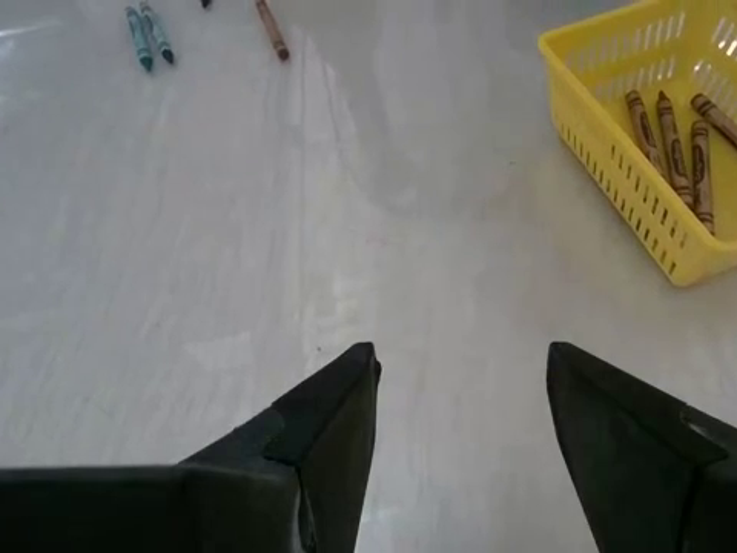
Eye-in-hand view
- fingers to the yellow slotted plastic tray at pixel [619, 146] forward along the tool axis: 5.4 inches
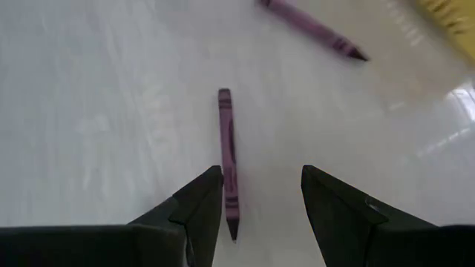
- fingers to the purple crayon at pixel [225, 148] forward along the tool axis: 1.4 inches
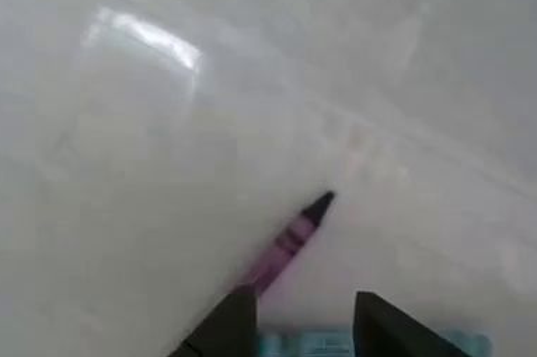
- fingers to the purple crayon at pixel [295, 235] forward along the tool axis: 1.9 inches
